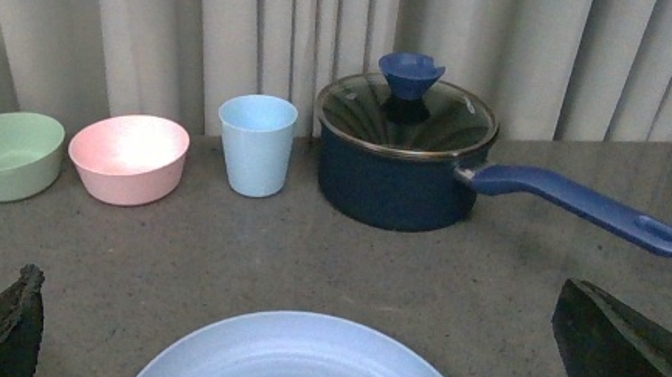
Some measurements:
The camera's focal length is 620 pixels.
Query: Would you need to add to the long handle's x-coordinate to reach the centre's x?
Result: No.
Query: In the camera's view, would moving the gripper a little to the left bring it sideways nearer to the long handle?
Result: No.
